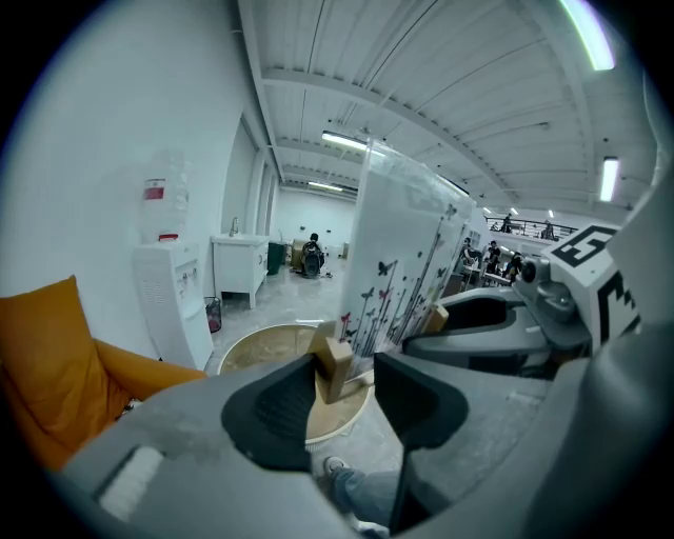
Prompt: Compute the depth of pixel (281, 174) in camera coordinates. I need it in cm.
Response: The distance between the lens and pixel (281, 174) is 446.8 centimeters.

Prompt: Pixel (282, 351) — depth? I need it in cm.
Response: The estimated depth of pixel (282, 351) from the camera is 80.3 centimeters.

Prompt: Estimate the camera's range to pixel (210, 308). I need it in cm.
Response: From where the picture was taken, pixel (210, 308) is about 114.1 centimeters away.

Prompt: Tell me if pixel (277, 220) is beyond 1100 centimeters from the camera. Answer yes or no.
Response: no

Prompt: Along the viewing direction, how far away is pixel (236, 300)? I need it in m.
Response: The range from the camera to pixel (236, 300) is 1.783 meters.

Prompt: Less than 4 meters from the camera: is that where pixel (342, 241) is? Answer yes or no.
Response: no

